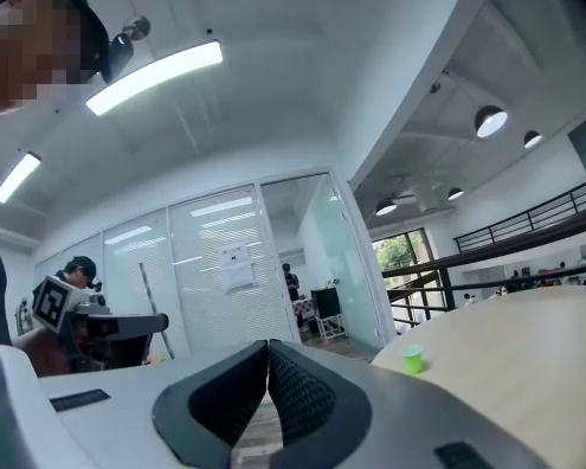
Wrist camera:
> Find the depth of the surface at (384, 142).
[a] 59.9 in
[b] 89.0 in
a
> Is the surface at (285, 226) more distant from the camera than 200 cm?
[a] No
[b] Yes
b
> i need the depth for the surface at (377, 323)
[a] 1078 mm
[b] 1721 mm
b
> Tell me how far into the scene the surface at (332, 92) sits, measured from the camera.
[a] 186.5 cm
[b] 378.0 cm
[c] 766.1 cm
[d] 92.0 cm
a
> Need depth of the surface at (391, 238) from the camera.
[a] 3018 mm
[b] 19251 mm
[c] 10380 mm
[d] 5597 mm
d
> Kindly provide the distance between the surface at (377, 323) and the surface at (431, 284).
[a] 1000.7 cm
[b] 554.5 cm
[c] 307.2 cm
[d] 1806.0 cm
b
